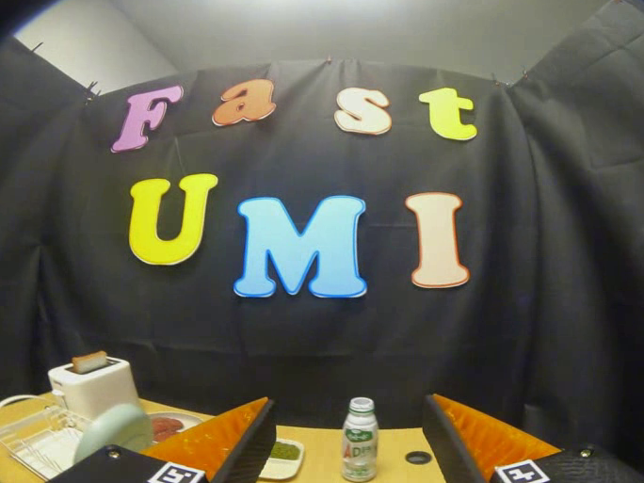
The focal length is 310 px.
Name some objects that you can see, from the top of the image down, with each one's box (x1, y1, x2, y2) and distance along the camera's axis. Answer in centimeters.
colorful letter cutout: [212, 79, 276, 126]; 80.8 cm
colorful letter cutout: [111, 86, 183, 153]; 76.1 cm
colorful letter cutout: [419, 88, 477, 140]; 85.9 cm
colorful letter cutout: [334, 88, 393, 135]; 83.9 cm
colorful letter cutout: [129, 173, 218, 266]; 75.9 cm
colorful letter cutout: [406, 192, 470, 288]; 81.8 cm
colorful letter cutout: [233, 196, 366, 298]; 80.3 cm
white bottle: [342, 397, 378, 482]; 43.2 cm
white tray: [259, 439, 305, 480]; 45.4 cm

